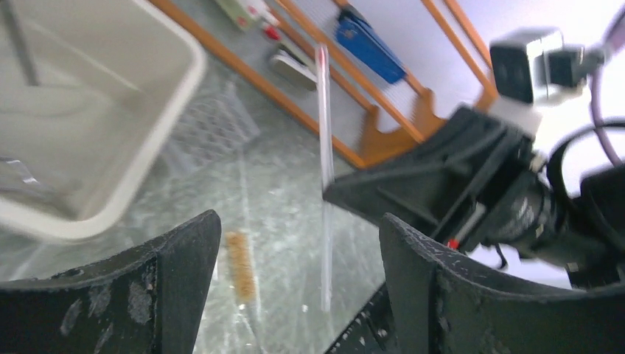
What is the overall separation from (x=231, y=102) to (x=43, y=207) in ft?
0.913

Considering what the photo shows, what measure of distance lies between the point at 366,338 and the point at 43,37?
0.592 m

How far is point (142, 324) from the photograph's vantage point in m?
0.081

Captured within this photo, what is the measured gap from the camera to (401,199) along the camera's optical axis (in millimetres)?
216

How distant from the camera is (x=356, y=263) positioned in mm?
581

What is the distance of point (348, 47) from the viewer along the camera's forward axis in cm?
48.0

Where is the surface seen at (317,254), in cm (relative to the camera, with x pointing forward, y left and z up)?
(52.5, -0.9, -12.5)

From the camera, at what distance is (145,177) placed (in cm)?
37.9

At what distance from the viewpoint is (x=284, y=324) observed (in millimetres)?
443

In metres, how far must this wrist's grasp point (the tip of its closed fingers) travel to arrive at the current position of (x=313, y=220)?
0.396

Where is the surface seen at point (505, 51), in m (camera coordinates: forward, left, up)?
(0.205, -0.126, 0.083)

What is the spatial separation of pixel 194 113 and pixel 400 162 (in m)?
0.334

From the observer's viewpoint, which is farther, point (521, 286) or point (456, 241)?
point (456, 241)

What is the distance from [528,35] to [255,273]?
0.390 meters

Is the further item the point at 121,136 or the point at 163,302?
the point at 121,136

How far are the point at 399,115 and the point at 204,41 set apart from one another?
0.327m

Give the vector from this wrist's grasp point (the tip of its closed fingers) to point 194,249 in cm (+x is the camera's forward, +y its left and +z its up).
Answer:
(-3.3, 3.7, -0.8)

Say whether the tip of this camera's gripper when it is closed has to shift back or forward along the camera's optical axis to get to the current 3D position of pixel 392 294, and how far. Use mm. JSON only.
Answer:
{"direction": "back", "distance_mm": 28}

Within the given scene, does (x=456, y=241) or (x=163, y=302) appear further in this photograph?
(x=456, y=241)

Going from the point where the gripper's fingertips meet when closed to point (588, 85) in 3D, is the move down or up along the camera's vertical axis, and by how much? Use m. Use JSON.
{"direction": "up", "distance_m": 0.074}

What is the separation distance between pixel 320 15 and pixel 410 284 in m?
0.464

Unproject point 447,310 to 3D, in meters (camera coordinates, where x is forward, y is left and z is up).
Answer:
(0.073, -0.031, -0.030)

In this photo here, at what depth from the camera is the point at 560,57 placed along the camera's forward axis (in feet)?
0.605

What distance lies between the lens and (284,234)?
491 millimetres

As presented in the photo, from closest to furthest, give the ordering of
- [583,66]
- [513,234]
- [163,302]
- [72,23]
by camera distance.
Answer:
[163,302] < [583,66] < [513,234] < [72,23]

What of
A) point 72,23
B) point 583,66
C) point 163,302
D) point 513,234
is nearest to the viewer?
point 163,302

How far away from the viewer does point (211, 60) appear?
0.498m
